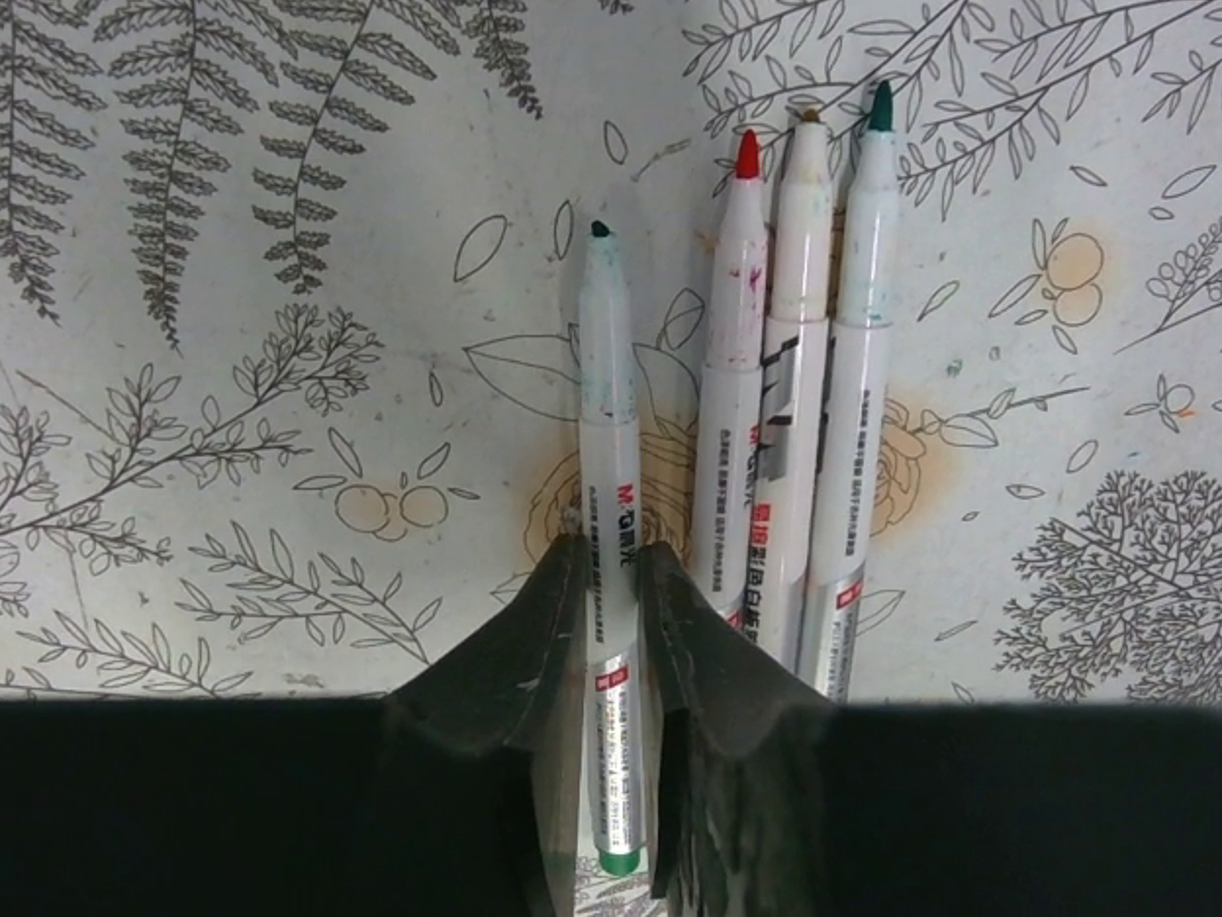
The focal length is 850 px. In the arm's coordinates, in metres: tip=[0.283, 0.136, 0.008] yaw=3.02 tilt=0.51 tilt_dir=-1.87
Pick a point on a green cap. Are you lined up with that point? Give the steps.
Green cap: pixel (619, 867)
Where the gripper would land: (611, 544)
Offset right in the image ~ 0.001 m
Offset up in the image ~ -0.073 m
Image right, in the arm's axes = (cos(yaw), sin(yaw)) = (cos(3.02), sin(3.02)) = (-0.993, 0.121)
Image up, in the arm's axes = (-sin(yaw), cos(yaw)) = (-0.121, -0.993)
Move = offset right * image right + offset up * image up = 0.001 * (-0.993, 0.121) + (-0.073) * (-0.121, -0.993) = (0.008, 0.073) m
New position = tip + move = (0.283, 0.136) + (0.008, 0.073) = (0.291, 0.209) m
Distance to move = sqrt(0.008**2 + 0.073**2) = 0.073 m
Lined up (within 0.02 m)? 0.073 >= 0.02, so no
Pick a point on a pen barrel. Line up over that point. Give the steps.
Pen barrel: pixel (798, 339)
Where the gripper would land: (611, 544)
Offset right in the image ~ 0.030 m
Offset up in the image ~ 0.039 m
Image right, in the arm's axes = (cos(yaw), sin(yaw)) = (cos(3.02), sin(3.02)) = (-0.993, 0.121)
Image up, in the arm's axes = (-sin(yaw), cos(yaw)) = (-0.121, -0.993)
Move = offset right * image right + offset up * image up = 0.030 * (-0.993, 0.121) + 0.039 * (-0.121, -0.993) = (-0.035, -0.035) m
New position = tip + move = (0.283, 0.136) + (-0.035, -0.035) = (0.248, 0.101) m
Distance to move = sqrt((-0.035)**2 + (-0.035)**2) = 0.049 m
Lined up before the move (within 0.02 m)? 0.049 >= 0.02, so no
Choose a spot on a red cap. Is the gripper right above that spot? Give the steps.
Red cap: pixel (747, 171)
Where the gripper would land: (611, 544)
Offset right in the image ~ 0.020 m
Offset up in the image ~ 0.065 m
Image right, in the arm's axes = (cos(yaw), sin(yaw)) = (cos(3.02), sin(3.02)) = (-0.993, 0.121)
Image up, in the arm's axes = (-sin(yaw), cos(yaw)) = (-0.121, -0.993)
Move = offset right * image right + offset up * image up = 0.020 * (-0.993, 0.121) + 0.065 * (-0.121, -0.993) = (-0.028, -0.062) m
New position = tip + move = (0.283, 0.136) + (-0.028, -0.062) = (0.255, 0.074) m
Distance to move = sqrt((-0.028)**2 + (-0.062)**2) = 0.068 m
Lined up (within 0.02 m)? 0.068 >= 0.02, so no
